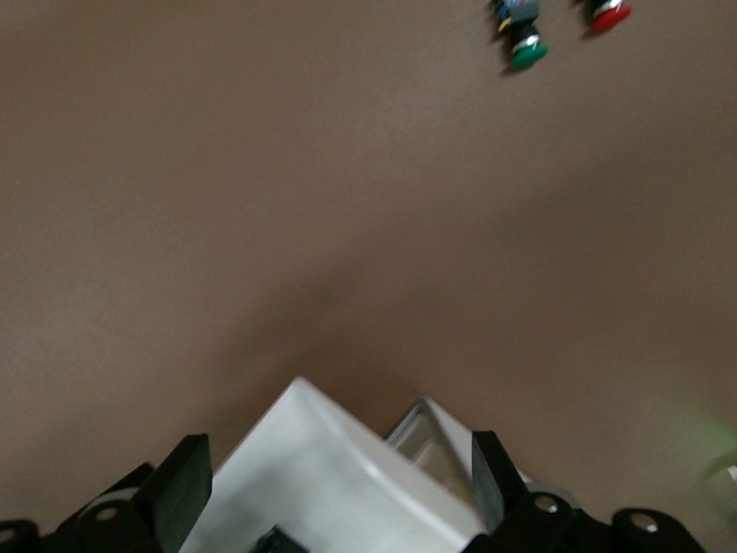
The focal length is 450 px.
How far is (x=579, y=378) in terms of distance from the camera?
0.55 m

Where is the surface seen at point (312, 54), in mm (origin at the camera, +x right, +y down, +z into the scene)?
(-62, -238, 472)

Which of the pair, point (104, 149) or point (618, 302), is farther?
point (618, 302)

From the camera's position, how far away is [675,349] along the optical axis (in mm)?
555

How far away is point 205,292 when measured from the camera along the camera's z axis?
49.6 cm

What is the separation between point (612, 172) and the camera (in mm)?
516

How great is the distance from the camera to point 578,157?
0.51m

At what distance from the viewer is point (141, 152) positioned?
470 mm

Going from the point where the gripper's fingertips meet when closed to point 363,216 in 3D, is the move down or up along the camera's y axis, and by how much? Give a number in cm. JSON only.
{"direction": "up", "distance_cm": 12.9}

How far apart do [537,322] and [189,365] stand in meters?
0.41

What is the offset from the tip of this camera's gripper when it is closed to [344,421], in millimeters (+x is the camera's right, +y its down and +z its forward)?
(-7, 37, 139)

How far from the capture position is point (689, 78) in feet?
1.67

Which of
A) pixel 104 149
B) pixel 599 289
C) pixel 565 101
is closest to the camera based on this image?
pixel 104 149

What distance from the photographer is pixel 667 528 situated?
0.303 ft

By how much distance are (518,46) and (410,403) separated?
41.4cm

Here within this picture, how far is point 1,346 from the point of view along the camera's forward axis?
48.4 centimetres

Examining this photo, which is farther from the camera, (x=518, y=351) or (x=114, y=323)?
(x=518, y=351)

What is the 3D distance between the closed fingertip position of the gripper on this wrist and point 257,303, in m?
0.36

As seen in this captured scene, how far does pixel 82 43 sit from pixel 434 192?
0.40 metres

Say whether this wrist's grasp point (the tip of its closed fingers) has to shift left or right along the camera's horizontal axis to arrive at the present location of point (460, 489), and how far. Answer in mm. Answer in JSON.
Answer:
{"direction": "right", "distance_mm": 82}

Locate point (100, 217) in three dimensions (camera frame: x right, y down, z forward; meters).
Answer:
(-0.291, -0.066, 0.475)

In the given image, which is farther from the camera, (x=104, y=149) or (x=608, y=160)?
(x=608, y=160)

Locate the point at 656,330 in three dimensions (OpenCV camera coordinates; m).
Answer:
(0.356, 0.064, 0.549)

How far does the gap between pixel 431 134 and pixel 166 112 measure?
0.28m

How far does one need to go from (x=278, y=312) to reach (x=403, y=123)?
253mm

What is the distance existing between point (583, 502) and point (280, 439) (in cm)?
47.5

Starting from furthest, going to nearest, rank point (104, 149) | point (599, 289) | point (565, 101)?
point (599, 289) > point (565, 101) > point (104, 149)
